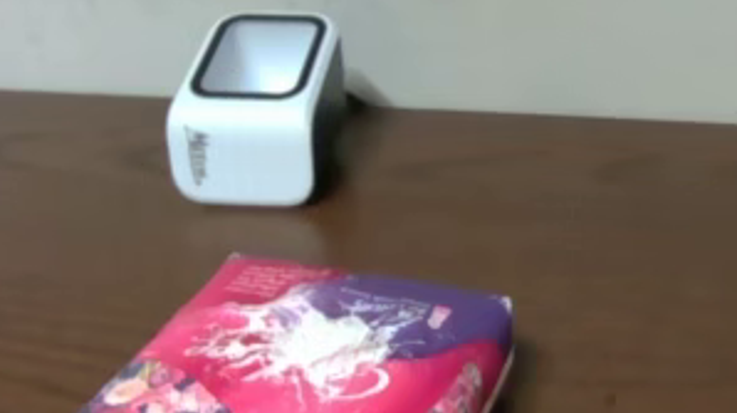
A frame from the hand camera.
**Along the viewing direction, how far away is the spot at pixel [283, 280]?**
33.1 cm

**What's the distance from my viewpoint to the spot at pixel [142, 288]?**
45.2 cm

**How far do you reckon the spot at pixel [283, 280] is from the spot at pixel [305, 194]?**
17.1 cm

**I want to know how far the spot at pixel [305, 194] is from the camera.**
49.8 cm

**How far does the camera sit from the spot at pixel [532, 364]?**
35.7 cm

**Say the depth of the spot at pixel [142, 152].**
60.1 cm

